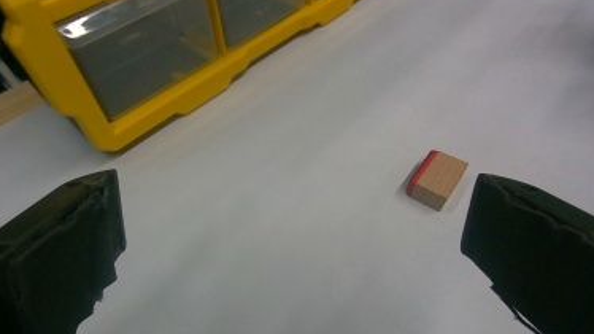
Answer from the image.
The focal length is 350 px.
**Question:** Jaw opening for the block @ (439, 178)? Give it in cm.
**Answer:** Roughly 2.5 cm

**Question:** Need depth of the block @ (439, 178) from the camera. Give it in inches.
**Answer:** Roughly 8.6 in

